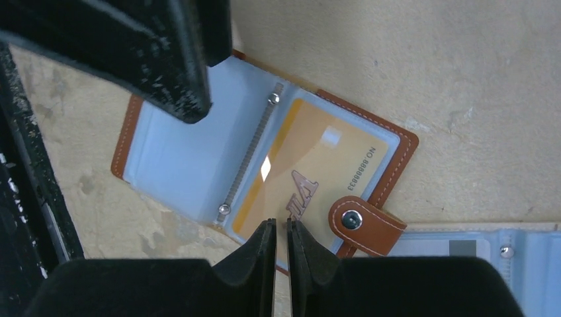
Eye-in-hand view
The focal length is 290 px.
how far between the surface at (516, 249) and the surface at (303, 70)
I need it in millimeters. 144 millimeters.
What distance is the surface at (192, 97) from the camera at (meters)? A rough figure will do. 0.10 meters.
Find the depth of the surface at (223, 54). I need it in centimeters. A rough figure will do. 13 centimeters.
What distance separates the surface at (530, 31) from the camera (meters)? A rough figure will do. 0.13 meters.
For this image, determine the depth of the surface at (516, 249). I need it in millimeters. 144 millimeters.
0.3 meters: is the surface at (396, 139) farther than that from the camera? Nope.
